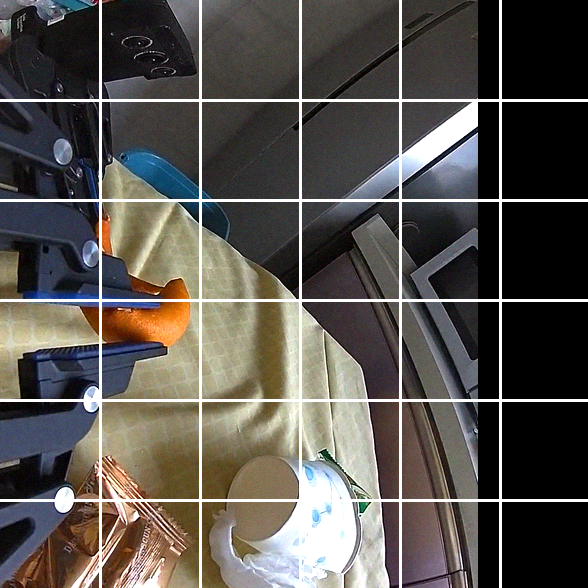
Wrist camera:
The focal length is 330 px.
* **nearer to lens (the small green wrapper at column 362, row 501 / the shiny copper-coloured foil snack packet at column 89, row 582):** the shiny copper-coloured foil snack packet
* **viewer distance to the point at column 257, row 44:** 45.2 inches
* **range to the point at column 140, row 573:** 3.8 inches
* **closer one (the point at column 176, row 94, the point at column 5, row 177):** the point at column 5, row 177
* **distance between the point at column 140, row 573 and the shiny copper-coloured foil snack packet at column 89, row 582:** 1.0 inches
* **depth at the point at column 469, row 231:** 28.4 inches
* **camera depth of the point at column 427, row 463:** 16.3 inches
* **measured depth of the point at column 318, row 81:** 42.6 inches
